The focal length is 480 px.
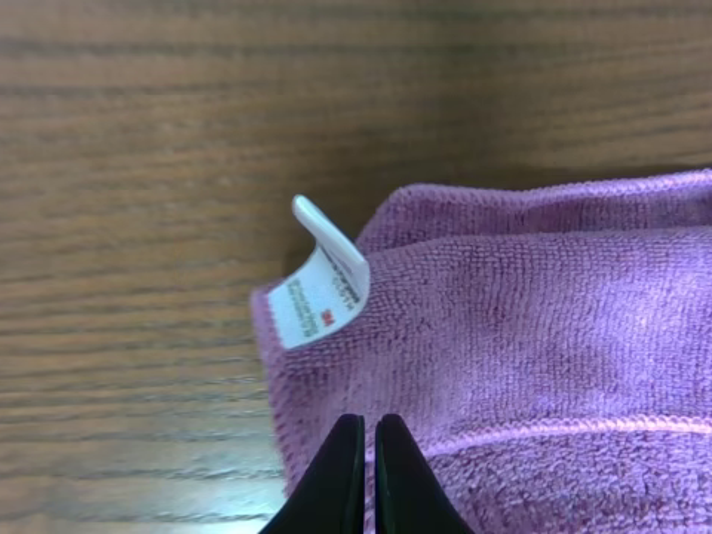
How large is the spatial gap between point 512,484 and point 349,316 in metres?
0.07

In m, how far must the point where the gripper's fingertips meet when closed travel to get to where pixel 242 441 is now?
0.06

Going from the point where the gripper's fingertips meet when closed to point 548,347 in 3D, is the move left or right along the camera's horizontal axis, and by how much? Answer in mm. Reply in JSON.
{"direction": "right", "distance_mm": 56}

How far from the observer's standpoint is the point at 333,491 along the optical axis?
2.50 inches

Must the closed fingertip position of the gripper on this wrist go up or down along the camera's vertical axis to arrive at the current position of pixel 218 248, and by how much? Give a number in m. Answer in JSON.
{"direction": "up", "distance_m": 0.039}

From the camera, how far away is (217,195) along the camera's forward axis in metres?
0.15

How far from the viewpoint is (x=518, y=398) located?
0.464ft

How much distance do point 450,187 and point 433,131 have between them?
19 millimetres

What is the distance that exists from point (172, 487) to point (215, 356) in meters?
0.04

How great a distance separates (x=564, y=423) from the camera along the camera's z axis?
14.1 centimetres

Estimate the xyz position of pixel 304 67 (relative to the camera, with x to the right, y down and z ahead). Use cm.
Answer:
(-1.6, -6.2, 15.1)

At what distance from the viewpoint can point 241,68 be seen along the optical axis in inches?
5.95

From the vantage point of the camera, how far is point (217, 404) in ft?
0.48

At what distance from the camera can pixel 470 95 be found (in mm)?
150

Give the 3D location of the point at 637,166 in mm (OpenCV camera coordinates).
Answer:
(88, -31, 147)

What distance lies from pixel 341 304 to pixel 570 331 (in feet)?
0.22

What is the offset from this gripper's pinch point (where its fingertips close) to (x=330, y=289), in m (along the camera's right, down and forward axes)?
(-0.009, -0.027, 0.047)

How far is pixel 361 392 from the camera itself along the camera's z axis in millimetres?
138

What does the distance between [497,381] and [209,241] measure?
96mm

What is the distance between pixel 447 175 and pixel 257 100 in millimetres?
63

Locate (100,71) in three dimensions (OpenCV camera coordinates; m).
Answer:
(-0.080, -0.061, 0.152)

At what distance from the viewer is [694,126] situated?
0.15 metres
